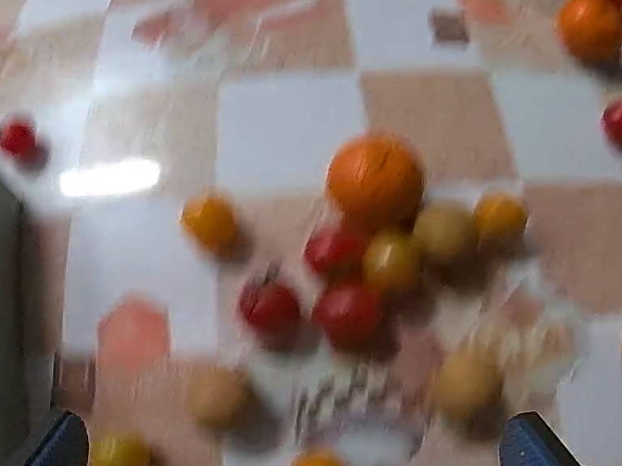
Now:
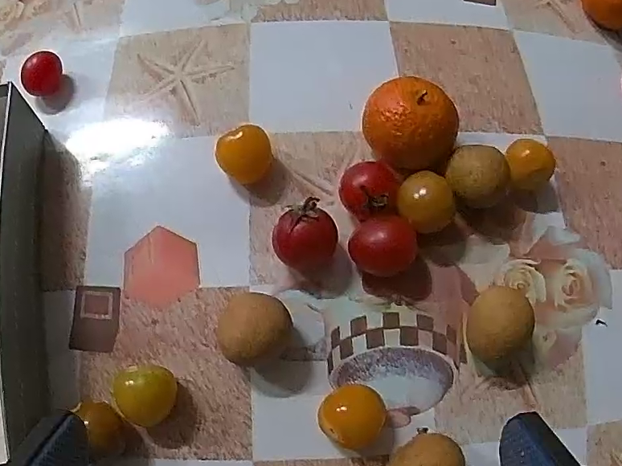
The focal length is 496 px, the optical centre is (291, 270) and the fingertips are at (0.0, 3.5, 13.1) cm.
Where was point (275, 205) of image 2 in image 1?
[242, 269]
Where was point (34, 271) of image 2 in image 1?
[14, 340]
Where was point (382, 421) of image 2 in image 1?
out of view
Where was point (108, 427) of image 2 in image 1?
out of view
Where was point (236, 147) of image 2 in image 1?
[201, 214]
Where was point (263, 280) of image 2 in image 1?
[231, 346]
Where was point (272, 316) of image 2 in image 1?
[239, 385]
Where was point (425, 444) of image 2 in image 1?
out of view
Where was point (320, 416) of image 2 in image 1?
out of view
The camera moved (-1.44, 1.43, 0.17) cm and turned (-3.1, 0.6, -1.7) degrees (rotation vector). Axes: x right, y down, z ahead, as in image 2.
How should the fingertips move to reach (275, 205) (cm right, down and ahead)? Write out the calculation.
In image 1: (242, 269)
Lens distortion: small
Without the rotation = (242, 269) rotated by (3.1, -0.6, 1.7) degrees = (237, 241)
Shift in x = 237 - 275 = -38 px
Pixels from centre = 237 - 291 = -54 px
Depth = (focal length · move right - pixels from centre · move ahead) / shift = (496 · (-1.44) - (-54) · 0.17) / (-38) = (-714.24 - (-9.18)) / (-38) = -705.06 / (-38) = 18.6 cm
Right of the camera = (x - centre x) · depth / focal length = (275 - 291) · 18.6 / 496 = -0.6 cm
Down from the camera = (y - centre y) · depth / focal length = (205 - 270) · 18.6 / 496 = -2.4 cm
From the fingertips = (right, down, depth) - fingertips = (-0.6, -2.4, 18.6) - (0.0, 3.5, 13.1) = (-0.6, -5.9, 5.5) cm
Between the fingers? no
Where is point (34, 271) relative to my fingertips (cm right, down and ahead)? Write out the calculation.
In image 1: (14, 340)
Lens distortion: too large to triangulate
Estimated depth ≈ 17.3 cm
Right of the camera ≈ -9.9 cm
Down from the camera ≈ 0.0 cm
From the fingertips = (right, down, depth) - fingertips = (-9.9, 0.0, 17.3) - (0.0, 3.5, 13.1) = (-9.9, -3.5, 4.2) cm
Between the fingers? no
